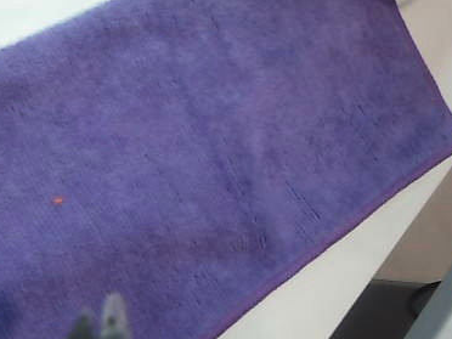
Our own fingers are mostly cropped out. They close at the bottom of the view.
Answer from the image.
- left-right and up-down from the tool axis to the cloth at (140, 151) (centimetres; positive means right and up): [0.4, -4.2]
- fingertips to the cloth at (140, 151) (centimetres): 13.2
